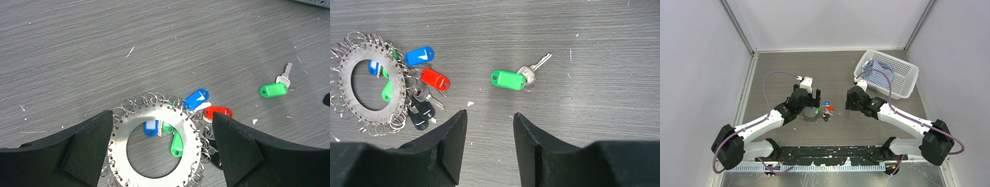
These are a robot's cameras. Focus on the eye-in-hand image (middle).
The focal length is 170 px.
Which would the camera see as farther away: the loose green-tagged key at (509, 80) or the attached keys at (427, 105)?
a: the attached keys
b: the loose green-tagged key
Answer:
a
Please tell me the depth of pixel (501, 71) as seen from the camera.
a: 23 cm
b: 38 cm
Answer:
a
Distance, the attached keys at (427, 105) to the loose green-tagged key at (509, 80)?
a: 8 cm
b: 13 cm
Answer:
b
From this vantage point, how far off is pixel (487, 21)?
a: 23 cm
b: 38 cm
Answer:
a
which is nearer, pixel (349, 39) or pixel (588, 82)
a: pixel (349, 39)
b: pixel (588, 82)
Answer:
b
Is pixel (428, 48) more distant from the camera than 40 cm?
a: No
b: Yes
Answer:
a
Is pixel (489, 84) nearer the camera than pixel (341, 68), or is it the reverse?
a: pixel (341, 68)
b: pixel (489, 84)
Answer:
b
